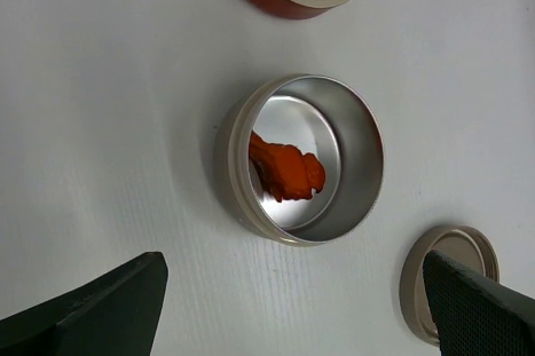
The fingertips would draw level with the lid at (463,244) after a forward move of one hundred sixty-nine millimetres.
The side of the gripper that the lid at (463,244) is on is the right.
